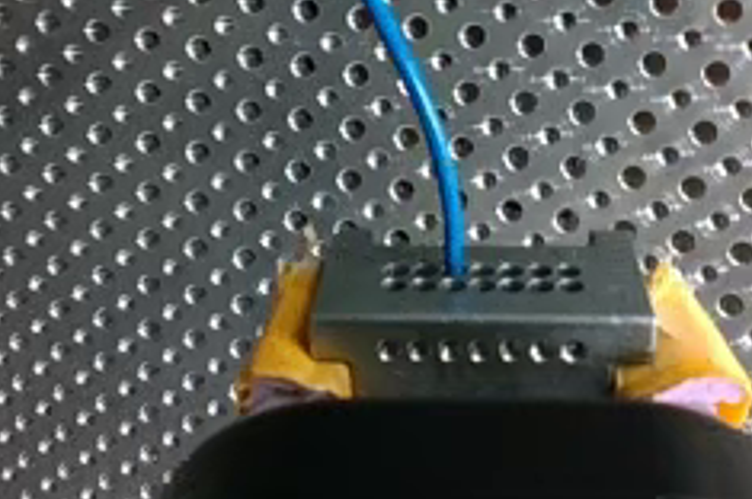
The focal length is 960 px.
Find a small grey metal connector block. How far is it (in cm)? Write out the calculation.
Position in the image: (523, 331)
Endpoints: (315, 314), (654, 318)
Apparent size = √((654 − 315)² + (318 − 314)²) = 339 px
Physical size ≈ 4.1 cm
Distance = focal length × physical size ÷ apparent size = 960 × 4.1 ÷ 339 = 11.6 cm
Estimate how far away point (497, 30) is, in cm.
32.0
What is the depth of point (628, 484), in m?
0.075
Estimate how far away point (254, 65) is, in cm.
34.7
